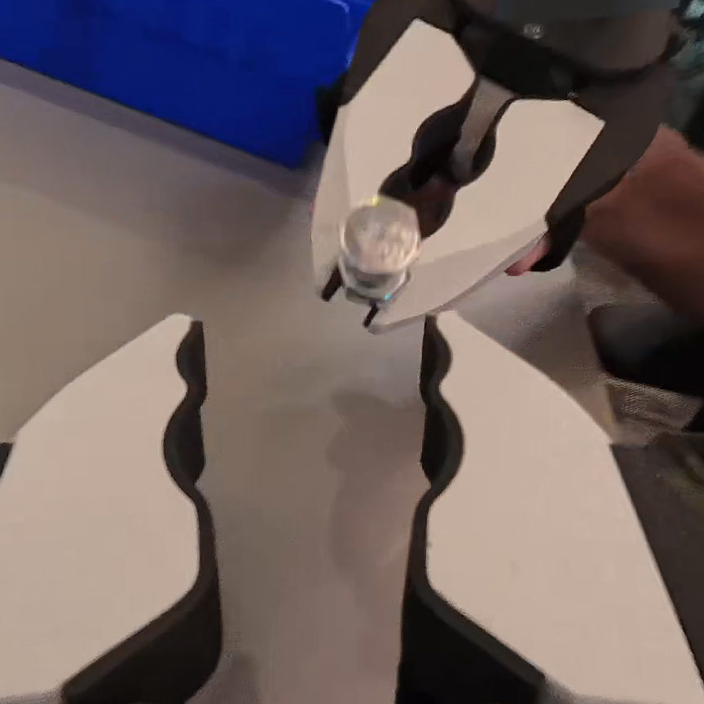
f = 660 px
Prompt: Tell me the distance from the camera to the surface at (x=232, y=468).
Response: The surface at (x=232, y=468) sits about 242 mm away.

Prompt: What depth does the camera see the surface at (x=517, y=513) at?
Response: Its depth is about 81 mm.

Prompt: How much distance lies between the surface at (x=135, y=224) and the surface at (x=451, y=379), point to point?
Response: It comes to 259 mm.

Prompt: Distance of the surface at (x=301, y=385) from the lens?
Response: Maybe 284 mm.

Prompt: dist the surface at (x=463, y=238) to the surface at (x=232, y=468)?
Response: It comes to 124 mm.

